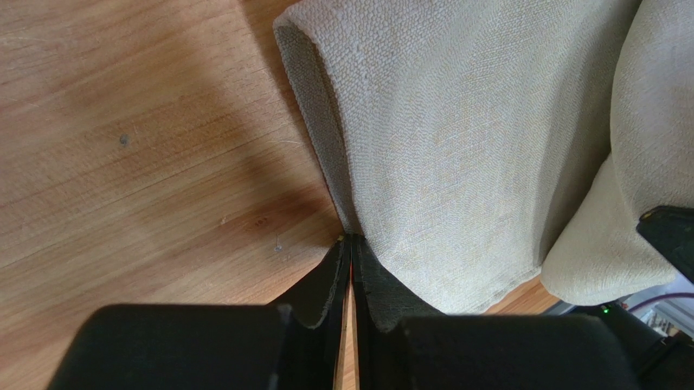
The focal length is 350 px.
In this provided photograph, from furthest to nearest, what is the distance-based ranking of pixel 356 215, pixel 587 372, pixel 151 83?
pixel 356 215, pixel 151 83, pixel 587 372

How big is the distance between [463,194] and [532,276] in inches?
5.37

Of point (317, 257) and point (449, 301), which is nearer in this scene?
point (317, 257)

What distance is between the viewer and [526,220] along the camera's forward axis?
0.711 ft

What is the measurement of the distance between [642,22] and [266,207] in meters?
0.17

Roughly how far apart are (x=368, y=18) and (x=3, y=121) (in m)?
0.09

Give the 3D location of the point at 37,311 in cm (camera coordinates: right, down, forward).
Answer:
(-9.4, 3.4, 10.4)

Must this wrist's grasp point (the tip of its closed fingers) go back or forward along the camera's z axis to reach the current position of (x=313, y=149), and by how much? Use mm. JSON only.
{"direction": "back", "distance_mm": 29}

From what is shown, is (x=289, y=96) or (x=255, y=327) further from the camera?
(x=289, y=96)

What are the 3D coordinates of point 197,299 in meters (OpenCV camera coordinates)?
(-0.058, 0.038, 0.131)

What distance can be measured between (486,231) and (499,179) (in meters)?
0.04

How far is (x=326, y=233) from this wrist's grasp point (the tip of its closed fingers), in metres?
0.01

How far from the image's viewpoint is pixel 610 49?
162 mm

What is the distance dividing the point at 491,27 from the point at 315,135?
75mm

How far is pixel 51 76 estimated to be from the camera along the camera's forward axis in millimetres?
77

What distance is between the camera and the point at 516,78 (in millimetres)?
147

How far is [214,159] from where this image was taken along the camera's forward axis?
0.345 ft

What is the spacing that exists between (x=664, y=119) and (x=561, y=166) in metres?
0.06

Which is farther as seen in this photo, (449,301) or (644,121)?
(449,301)

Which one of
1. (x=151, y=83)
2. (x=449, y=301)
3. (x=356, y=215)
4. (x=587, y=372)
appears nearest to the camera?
(x=587, y=372)

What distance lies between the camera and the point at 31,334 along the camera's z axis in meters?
0.11

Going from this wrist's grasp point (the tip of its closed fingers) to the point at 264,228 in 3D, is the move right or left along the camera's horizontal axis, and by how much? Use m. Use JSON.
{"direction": "left", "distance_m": 0.031}

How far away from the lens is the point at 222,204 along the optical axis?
0.375 feet

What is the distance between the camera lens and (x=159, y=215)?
0.11m

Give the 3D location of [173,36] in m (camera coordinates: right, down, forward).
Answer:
(-0.043, -0.039, 0.083)

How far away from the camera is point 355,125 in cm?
11.3

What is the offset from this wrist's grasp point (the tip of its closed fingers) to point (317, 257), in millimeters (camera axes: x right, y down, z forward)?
(-14, 6, 1)
